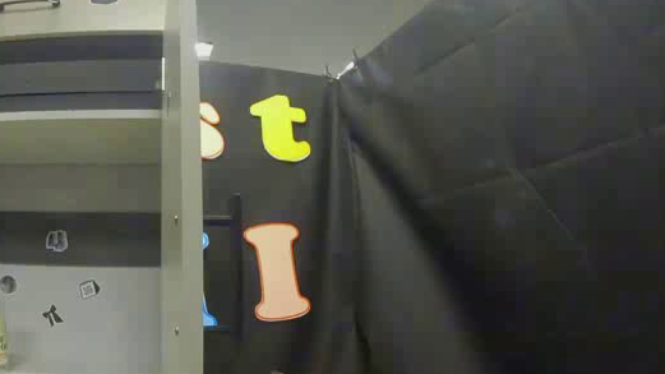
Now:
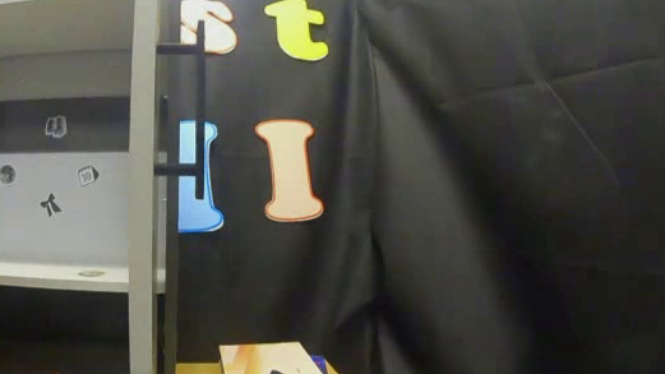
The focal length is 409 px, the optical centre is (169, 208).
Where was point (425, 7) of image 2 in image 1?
[404, 99]
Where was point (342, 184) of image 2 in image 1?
[327, 281]
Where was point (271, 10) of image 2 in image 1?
[255, 110]
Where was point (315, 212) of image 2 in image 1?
[303, 310]
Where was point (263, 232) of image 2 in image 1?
[254, 334]
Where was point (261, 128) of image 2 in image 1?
[248, 233]
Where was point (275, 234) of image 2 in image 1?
[264, 335]
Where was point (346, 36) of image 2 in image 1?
[326, 131]
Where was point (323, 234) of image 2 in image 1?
[310, 330]
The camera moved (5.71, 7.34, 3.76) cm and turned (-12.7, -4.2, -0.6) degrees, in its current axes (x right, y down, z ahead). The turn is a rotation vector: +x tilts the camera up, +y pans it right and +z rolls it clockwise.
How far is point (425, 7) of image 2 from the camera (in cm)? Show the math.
Match in image 1: (404, 99)
Lens distortion: too large to triangulate
Depth ≈ 82.9 cm
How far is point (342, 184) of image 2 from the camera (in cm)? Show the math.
Match in image 1: (327, 281)
Lens distortion: too large to triangulate
Depth ≈ 109.7 cm
